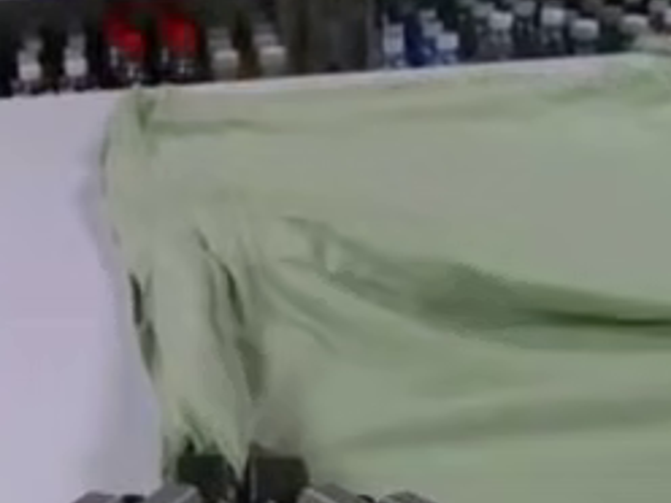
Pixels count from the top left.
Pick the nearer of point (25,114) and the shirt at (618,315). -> The shirt at (618,315).
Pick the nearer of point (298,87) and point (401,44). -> Point (298,87).
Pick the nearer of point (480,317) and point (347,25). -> Point (480,317).
